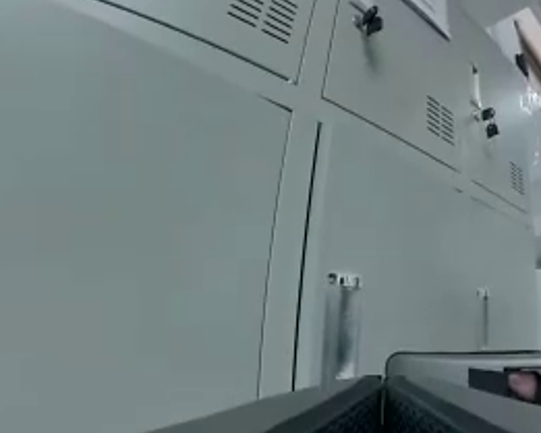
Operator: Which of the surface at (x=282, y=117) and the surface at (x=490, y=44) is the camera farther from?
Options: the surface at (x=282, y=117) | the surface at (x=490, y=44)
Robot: the surface at (x=490, y=44)
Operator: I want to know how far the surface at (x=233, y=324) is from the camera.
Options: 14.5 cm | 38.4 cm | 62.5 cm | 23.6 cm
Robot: 23.6 cm
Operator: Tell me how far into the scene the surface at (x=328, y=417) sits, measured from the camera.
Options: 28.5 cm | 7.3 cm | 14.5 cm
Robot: 7.3 cm
